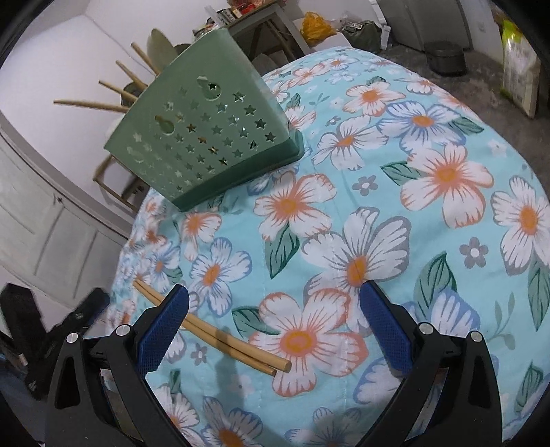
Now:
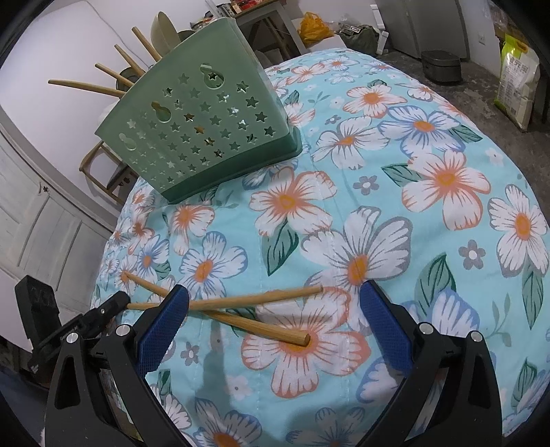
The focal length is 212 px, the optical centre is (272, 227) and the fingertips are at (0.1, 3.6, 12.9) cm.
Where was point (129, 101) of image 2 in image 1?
[134, 116]
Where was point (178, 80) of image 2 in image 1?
[177, 94]
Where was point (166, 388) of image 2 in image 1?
[177, 387]
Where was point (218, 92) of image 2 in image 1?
[216, 102]
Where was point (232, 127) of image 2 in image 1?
[234, 136]
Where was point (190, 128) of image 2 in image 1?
[194, 138]
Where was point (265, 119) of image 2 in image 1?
[265, 125]
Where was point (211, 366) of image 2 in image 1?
[218, 366]
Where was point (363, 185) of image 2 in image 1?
[362, 185]
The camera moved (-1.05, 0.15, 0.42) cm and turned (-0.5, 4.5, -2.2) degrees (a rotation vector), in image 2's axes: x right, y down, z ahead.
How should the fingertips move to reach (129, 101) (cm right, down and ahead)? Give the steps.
In image 1: (134, 116)
Lens distortion: too large to triangulate
Depth by eye ≈ 13.3 cm
Right of the camera ≈ -12.9 cm
Down from the camera ≈ -11.4 cm
From the fingertips = (right, down, depth) - fingertips = (-12.9, -11.4, 13.3) - (0.1, 3.6, 12.9) = (-13.0, -15.0, 0.4) cm
Between the fingers? no
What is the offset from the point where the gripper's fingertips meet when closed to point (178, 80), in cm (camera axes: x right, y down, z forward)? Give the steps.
In image 1: (177, 94)
Lens distortion: too large to triangulate
Depth by eye ≈ 12.8 cm
Right of the camera ≈ -7.6 cm
Down from the camera ≈ -11.8 cm
From the fingertips = (right, down, depth) - fingertips = (-7.6, -11.8, 12.8) - (0.1, 3.6, 12.9) = (-7.7, -15.4, -0.1) cm
Between the fingers? no
